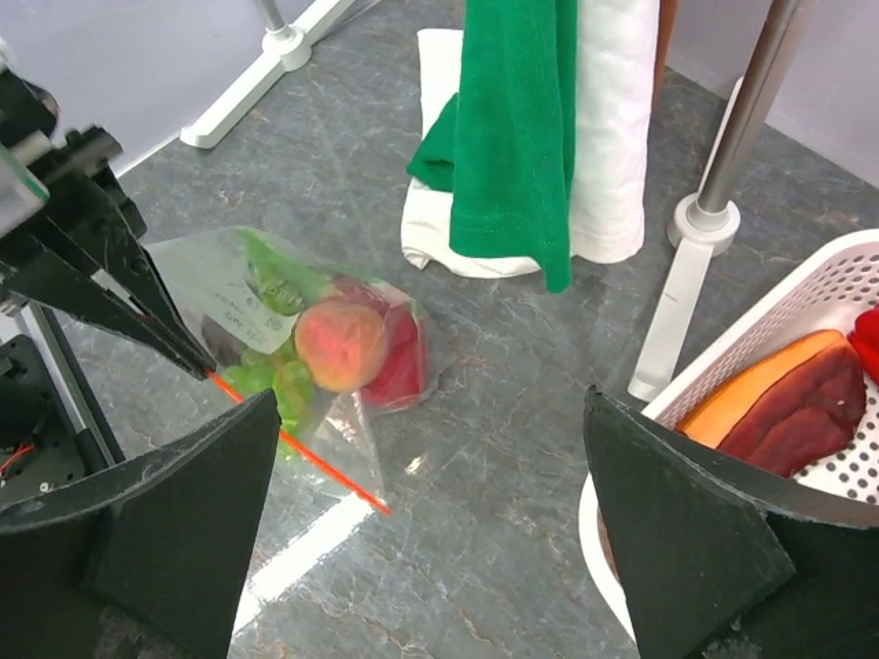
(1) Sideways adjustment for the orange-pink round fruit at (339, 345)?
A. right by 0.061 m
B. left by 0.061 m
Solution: B
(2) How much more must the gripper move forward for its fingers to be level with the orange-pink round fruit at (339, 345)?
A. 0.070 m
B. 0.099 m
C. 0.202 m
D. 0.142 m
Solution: D
